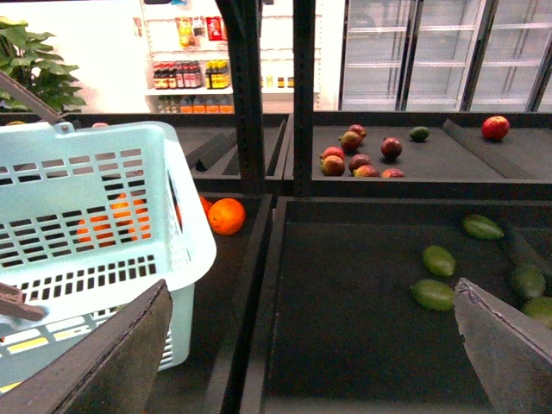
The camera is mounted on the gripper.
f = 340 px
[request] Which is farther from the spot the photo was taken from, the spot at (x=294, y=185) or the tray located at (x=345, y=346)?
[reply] The spot at (x=294, y=185)
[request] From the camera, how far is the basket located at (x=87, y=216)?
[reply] 46.3 cm
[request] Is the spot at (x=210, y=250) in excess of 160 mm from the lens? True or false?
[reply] True
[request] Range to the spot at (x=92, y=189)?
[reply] 44.6 cm
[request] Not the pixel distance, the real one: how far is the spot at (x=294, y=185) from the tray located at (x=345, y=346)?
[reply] 43.3 cm
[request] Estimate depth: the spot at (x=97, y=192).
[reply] 45.1 cm
